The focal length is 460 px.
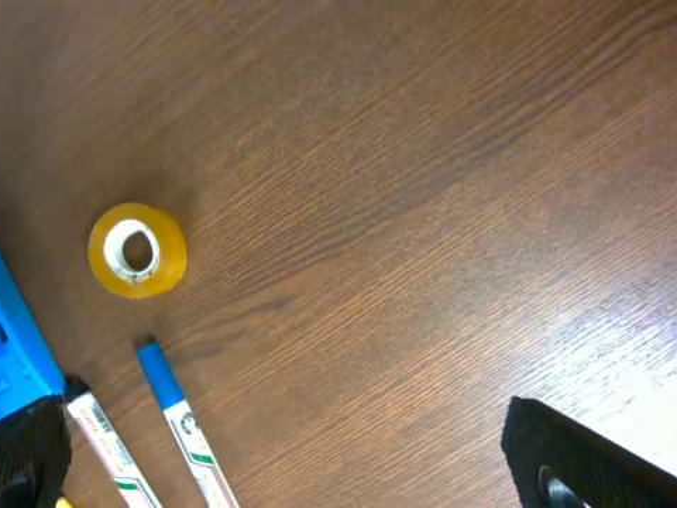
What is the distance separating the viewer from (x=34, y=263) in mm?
277

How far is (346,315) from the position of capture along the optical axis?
0.892ft

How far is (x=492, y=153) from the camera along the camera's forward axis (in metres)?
0.27

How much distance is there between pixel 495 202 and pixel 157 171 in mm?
204

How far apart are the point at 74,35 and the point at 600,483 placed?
0.35 m

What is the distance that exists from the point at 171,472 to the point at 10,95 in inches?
10.50

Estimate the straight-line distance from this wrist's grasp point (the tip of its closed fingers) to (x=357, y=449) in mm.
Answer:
194

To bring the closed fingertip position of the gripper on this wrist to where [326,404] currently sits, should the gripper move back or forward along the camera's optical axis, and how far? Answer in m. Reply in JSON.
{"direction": "forward", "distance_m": 0.177}

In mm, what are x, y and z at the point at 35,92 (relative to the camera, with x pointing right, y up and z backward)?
(-199, 107, -281)

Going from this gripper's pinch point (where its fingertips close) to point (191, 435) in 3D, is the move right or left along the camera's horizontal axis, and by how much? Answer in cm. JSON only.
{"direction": "left", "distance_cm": 7.6}

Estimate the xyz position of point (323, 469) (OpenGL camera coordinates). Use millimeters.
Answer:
(-9, -127, -270)

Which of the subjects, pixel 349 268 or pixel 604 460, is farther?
pixel 349 268

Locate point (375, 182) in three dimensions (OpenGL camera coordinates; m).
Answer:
(0.021, 0.042, -0.273)

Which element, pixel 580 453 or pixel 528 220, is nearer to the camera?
pixel 580 453

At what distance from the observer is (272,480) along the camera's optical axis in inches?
10.65

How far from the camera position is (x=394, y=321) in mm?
271

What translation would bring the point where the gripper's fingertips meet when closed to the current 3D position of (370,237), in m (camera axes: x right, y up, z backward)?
(0.028, 0.044, -0.178)

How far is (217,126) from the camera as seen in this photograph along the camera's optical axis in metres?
0.28

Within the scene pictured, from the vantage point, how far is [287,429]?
271mm

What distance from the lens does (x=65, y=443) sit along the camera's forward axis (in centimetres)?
8.9

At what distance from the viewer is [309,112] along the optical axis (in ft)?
0.90

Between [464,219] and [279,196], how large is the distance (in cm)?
10.8

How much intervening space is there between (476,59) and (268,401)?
23.5 cm

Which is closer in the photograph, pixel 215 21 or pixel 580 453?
pixel 580 453
